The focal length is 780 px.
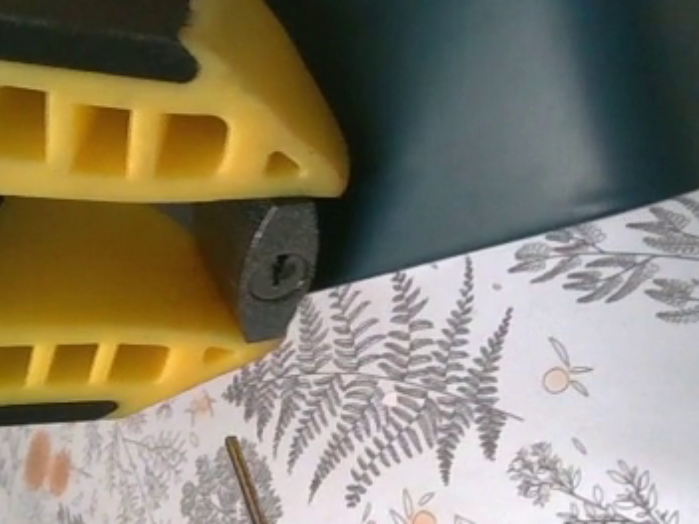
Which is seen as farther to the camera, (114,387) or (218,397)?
(218,397)

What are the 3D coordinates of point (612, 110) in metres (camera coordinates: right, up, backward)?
(0.034, 0.019, -0.105)

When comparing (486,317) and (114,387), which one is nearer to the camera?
(114,387)

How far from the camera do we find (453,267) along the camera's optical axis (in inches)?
11.09

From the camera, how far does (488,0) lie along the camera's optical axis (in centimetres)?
11.0

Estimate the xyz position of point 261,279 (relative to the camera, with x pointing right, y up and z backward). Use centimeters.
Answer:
(-1.5, -0.3, -12.9)

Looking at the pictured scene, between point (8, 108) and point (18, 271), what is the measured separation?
0.117 feet

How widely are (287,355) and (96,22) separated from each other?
0.247 metres

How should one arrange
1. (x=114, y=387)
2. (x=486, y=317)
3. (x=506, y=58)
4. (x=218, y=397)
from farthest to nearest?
(x=218, y=397) > (x=486, y=317) > (x=114, y=387) > (x=506, y=58)

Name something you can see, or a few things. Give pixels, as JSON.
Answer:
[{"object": "key", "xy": [257, 517]}]

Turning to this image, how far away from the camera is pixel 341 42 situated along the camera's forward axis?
129 mm

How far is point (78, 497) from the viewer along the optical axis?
17.31 inches

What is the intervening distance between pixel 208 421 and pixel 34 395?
0.798 ft

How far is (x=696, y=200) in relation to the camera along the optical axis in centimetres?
22.4

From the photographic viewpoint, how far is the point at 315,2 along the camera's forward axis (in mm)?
131

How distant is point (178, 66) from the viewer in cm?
10.5

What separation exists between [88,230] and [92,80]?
0.162ft

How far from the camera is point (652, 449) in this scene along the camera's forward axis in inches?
8.29
